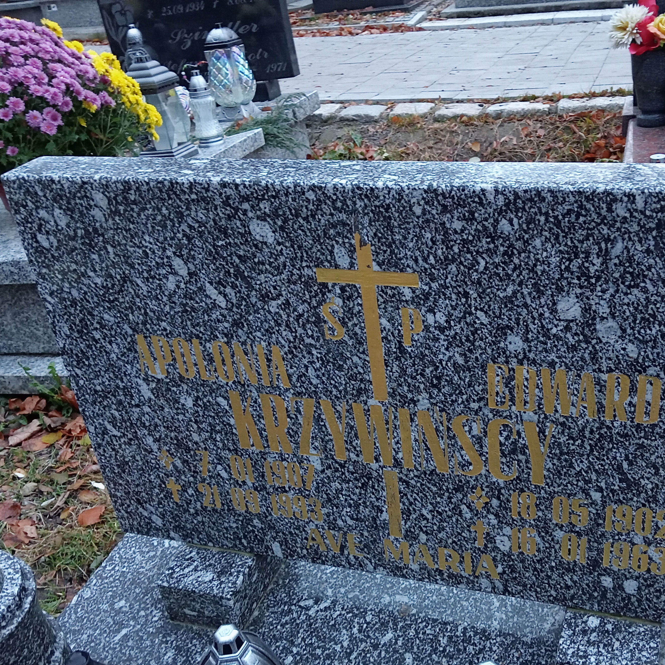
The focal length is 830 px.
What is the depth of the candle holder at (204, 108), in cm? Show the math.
Edge pixels: (193, 70), (213, 144)
Physical size ≈ 25.5 cm
Size in the image = √((213 - 193)² + (144 - 70)²) = 77 px
Distance = focal length × physical size / size in the image = 830 × 25.5 / 77 = 274.9 cm
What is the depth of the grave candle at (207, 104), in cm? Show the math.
Edge pixels: (193, 70), (213, 144)
Physical size ≈ 25.4 cm
Size in the image = √((213 - 193)² + (144 - 70)²) = 77 px
Distance = focal length × physical size / size in the image = 830 × 25.4 / 77 = 273.8 cm
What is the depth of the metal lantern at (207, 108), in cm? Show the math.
Edge pixels: (193, 71), (212, 144)
Physical size ≈ 25.3 cm
Size in the image = √((212 - 193)² + (144 - 71)²) = 75 px
Distance = focal length × physical size / size in the image = 830 × 25.3 / 75 = 280.0 cm
